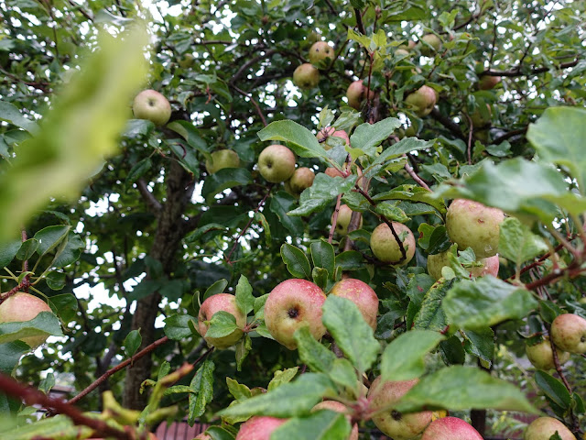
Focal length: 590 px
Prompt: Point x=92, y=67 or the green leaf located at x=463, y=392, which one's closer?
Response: point x=92, y=67

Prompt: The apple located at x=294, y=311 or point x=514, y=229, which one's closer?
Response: point x=514, y=229

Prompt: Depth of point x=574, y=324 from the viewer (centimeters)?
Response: 78.4 cm

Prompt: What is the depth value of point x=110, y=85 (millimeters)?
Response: 221 mm

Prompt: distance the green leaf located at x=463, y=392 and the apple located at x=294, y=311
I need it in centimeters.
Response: 22.0 cm

